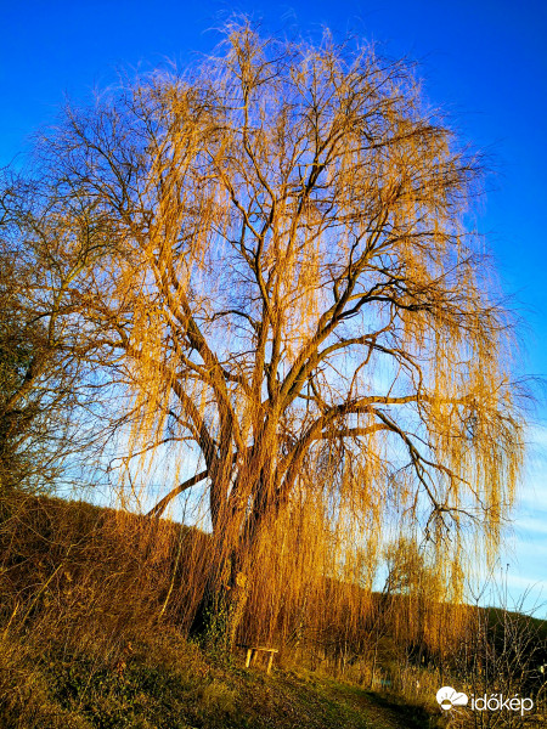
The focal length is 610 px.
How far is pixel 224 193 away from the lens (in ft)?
20.3

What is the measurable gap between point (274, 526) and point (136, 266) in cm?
287

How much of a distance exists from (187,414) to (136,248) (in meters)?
1.63

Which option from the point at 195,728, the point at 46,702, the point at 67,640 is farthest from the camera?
the point at 67,640

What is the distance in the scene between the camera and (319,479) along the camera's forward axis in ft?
20.1

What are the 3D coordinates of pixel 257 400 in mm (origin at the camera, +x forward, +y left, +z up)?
(5934, 160, -349)

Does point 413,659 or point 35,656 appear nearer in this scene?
point 35,656

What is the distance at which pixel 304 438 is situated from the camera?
6.27 m

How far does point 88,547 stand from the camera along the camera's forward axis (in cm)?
590

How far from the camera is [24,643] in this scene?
4.78m

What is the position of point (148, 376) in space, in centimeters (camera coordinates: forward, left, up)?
(523, 107, -10)

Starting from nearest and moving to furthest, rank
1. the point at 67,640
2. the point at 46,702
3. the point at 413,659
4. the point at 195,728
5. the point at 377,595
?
the point at 46,702, the point at 195,728, the point at 67,640, the point at 377,595, the point at 413,659

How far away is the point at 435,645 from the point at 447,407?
2821mm

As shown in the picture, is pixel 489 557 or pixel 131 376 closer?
pixel 131 376

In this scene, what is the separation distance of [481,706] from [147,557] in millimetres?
3607

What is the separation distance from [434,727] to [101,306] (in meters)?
6.00

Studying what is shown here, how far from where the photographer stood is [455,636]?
6598 mm

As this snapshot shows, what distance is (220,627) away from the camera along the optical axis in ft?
21.6

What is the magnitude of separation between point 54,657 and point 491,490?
4426 millimetres

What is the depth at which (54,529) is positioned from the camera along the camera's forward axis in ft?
20.1

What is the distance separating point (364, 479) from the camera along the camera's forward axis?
20.5ft

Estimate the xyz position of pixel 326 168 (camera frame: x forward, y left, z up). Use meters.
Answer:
(6.93, -0.60, 2.23)
